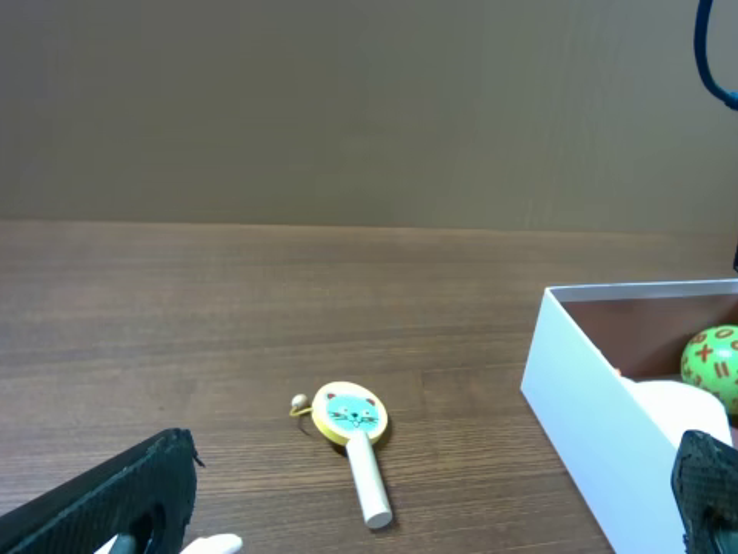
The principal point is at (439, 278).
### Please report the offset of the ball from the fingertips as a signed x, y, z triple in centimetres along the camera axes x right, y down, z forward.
(21.0, 2.1, 26.0)

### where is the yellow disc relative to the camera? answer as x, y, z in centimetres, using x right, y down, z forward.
(-5.8, 8.5, 32.3)

